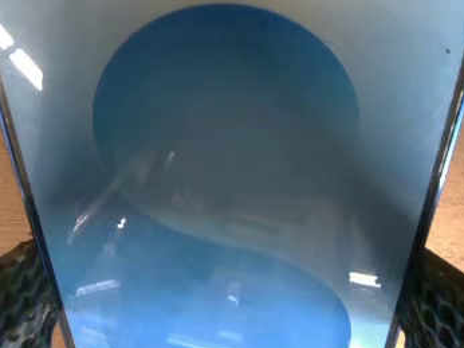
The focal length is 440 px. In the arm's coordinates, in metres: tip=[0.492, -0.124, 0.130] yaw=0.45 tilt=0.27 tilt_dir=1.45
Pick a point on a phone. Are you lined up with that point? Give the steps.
Phone: pixel (231, 16)
Where the gripper would land: (232, 268)
Offset right in the image ≈ -0.005 m
Offset up in the image ≈ 0.054 m
Image right, in the arm's axes = (cos(yaw), sin(yaw)) = (cos(0.45), sin(0.45)) = (0.900, 0.435)
Image up, in the arm's axes = (-sin(yaw), cos(yaw)) = (-0.435, 0.900)
Move = offset right · image right + offset up · image up = -0.005 · (0.900, 0.435) + 0.054 · (-0.435, 0.900) = (-0.028, 0.046) m
Goal = tip + move = (0.492, -0.124) + (-0.028, 0.046) = (0.464, -0.078) m
Distance to move = √((-0.028)² + 0.046²) = 0.054 m
Lined up (within 0.02 m)? 0.054 ≥ 0.02, so no
